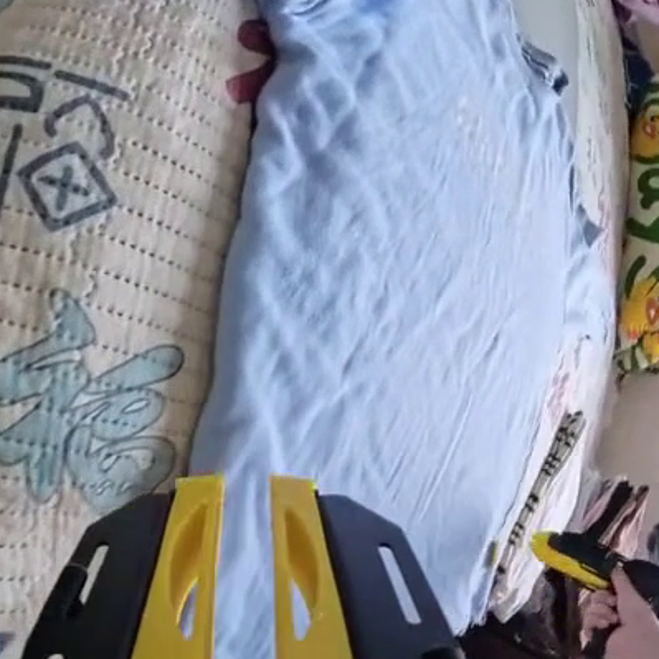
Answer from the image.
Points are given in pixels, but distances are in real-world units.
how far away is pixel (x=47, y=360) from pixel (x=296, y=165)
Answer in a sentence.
A string stretched from pixel (x=296, y=165) to pixel (x=47, y=360) would measure 0.137 m.

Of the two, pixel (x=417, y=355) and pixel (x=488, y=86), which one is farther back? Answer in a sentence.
Of pixel (x=417, y=355) and pixel (x=488, y=86), the one farther from the camera is pixel (x=488, y=86).

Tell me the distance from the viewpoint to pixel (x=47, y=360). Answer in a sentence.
The depth of pixel (x=47, y=360) is 0.139 m.

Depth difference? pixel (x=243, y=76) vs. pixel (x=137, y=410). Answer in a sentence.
The range offset of pixel (x=243, y=76) beyond pixel (x=137, y=410) is 0.041 m.

